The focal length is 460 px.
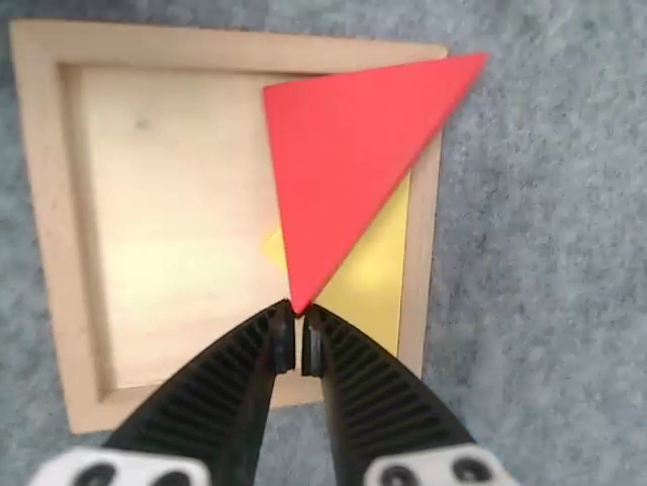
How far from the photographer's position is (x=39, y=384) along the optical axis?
0.153 m

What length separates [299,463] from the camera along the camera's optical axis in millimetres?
188

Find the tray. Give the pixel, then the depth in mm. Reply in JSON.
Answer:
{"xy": [45, 203], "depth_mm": 138}

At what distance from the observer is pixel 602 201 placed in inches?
7.53

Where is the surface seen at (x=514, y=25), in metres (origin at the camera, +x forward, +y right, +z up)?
(0.162, 0.068, 0.074)

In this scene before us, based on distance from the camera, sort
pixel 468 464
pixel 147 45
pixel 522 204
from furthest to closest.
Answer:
pixel 522 204 > pixel 147 45 > pixel 468 464

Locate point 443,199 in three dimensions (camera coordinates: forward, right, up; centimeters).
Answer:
(17.3, 4.7, 1.4)

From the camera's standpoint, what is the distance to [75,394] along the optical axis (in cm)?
15.6

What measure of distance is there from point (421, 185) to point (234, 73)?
75 mm

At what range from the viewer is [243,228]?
15.7 cm

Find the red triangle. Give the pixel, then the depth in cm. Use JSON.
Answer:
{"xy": [344, 163], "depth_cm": 14.9}

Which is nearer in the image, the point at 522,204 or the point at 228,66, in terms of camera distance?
the point at 228,66

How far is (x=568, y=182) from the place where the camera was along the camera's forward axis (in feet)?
0.606

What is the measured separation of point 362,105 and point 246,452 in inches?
4.21

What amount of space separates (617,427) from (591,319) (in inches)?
2.73

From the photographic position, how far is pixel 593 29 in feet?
0.557

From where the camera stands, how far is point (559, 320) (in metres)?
0.203

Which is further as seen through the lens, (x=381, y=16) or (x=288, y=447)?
(x=288, y=447)

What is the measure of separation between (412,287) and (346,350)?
77 mm
